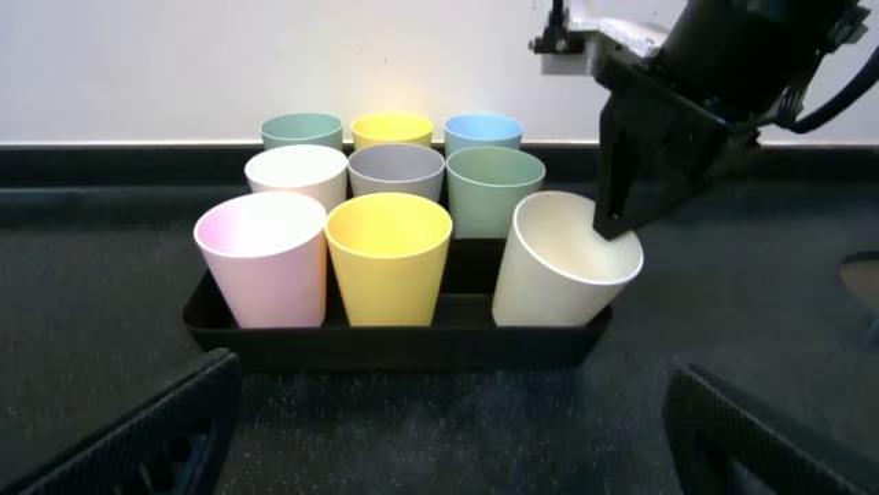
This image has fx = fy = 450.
(1) I'm about to grab the green cup at pixel (496, 173). How wide is it? Tell me briefly.
Solution: 2.5 inches wide.
(2) I'm about to grab the white cup at pixel (554, 233). How wide is it? Tell me briefly.
Solution: 2.8 inches wide.
(3) I'm about to grab the yellow cup at pixel (389, 227). How wide is it? Tell me briefly.
Solution: 2.5 inches wide.
(4) What is the depth value of the white cup at pixel (554, 233)? Tell me briefly.
Solution: 11.3 inches, roughly.
(5) Give an estimate of the distance between the yellow cup at pixel (389, 227) and the white cup at pixel (554, 233). Answer in a sentence.
Solution: That's roughly 4.2 inches.
